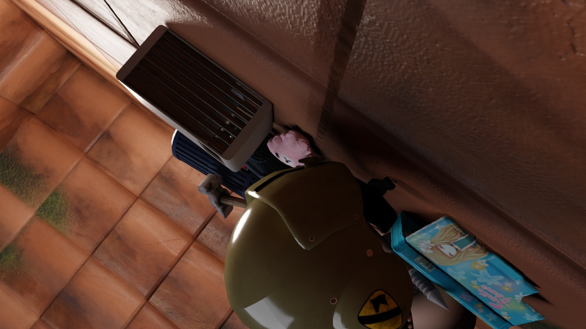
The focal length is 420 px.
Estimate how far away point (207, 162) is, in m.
0.945
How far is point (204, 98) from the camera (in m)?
0.654
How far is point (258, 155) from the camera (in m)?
0.845
